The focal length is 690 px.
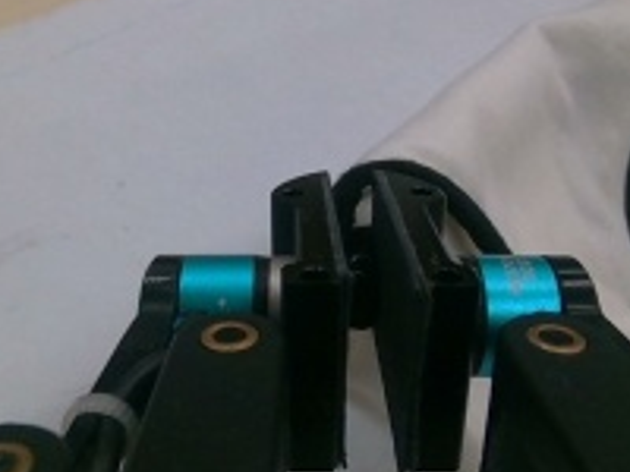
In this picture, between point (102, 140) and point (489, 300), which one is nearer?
point (489, 300)

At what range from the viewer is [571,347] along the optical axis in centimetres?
7.5

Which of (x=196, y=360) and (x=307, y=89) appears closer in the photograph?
(x=196, y=360)

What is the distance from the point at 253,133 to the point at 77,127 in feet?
0.196

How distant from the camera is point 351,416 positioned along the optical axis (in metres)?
0.180

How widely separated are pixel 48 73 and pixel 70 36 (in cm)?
2.2

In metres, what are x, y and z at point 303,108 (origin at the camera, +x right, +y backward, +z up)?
(-0.004, -0.248, 0.046)

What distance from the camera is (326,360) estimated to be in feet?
0.293

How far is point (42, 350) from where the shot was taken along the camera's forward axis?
179mm

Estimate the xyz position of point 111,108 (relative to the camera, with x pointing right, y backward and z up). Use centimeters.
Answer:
(-7.1, -23.5, 4.4)

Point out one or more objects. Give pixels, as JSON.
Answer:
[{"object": "black-edged shoulder strap", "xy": [470, 215]}]

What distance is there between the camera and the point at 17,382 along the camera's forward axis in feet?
0.566

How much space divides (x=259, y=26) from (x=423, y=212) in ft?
0.615

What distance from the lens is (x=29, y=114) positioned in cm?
22.8

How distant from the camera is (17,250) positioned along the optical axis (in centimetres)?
19.6

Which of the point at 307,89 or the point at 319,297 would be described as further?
the point at 307,89

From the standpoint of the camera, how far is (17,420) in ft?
0.548

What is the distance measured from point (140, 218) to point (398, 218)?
0.125 m
